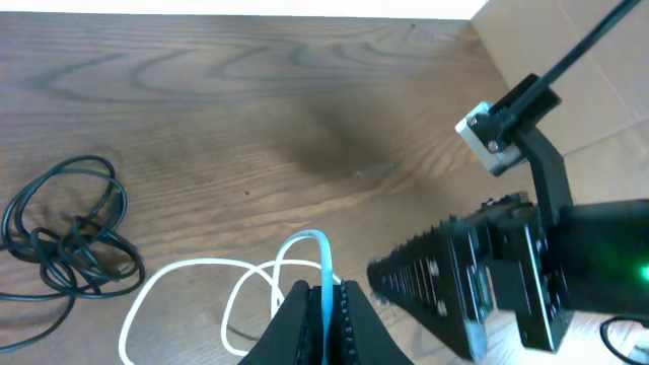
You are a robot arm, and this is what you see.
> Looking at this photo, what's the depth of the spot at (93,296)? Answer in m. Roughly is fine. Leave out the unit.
0.30
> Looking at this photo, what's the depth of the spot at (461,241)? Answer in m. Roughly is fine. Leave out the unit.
0.15
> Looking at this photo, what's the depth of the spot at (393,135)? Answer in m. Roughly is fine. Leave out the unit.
0.57
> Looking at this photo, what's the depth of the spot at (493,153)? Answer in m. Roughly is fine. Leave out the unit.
0.19
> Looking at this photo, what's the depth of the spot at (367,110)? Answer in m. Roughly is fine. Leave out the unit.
0.56
